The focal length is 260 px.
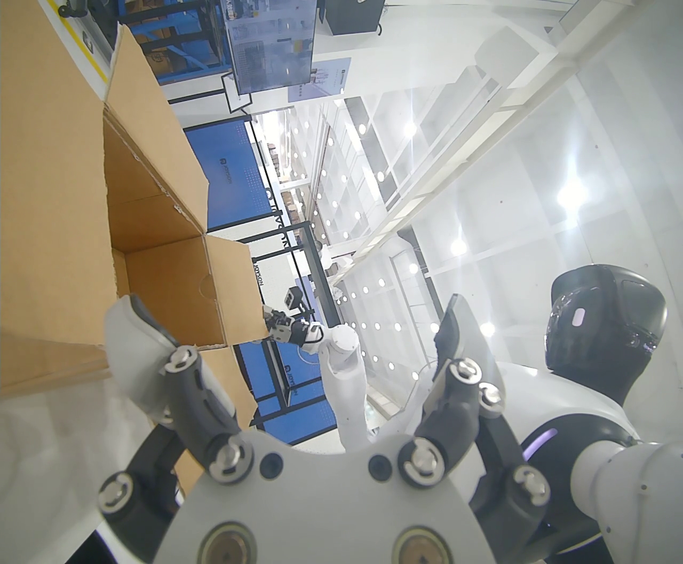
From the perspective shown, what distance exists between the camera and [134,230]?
0.426 meters

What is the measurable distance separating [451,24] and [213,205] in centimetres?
411.5

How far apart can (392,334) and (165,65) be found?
21.610 feet

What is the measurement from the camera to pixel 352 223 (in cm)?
630.3

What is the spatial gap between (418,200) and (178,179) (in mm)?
5959

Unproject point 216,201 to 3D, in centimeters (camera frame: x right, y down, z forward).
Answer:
(-144.1, -112.3, 332.5)

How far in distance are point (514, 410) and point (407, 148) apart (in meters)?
5.618

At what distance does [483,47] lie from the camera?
3622mm

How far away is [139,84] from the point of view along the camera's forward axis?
0.274 metres

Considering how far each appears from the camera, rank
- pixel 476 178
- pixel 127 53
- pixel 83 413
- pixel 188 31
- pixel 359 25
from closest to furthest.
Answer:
pixel 127 53 → pixel 83 413 → pixel 188 31 → pixel 359 25 → pixel 476 178

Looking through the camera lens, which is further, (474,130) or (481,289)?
(481,289)

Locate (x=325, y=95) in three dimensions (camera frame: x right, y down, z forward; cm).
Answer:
(-0.9, -268.6, 350.2)

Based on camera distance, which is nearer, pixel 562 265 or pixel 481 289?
pixel 562 265

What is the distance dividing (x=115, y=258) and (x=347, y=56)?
3.853 metres

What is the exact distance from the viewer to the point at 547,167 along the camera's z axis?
14.257ft

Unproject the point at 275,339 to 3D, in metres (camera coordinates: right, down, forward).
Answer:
(-0.128, 0.134, 0.642)

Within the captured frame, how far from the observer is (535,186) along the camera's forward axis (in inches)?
176.71

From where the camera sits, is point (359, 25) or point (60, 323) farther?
point (359, 25)

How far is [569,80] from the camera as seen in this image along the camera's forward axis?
3.841 m

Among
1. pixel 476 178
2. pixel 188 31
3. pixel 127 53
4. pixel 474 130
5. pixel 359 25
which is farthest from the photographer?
pixel 476 178

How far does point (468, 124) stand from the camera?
4.228 m

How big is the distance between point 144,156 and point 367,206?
5.977 m

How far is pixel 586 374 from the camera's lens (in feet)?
1.326
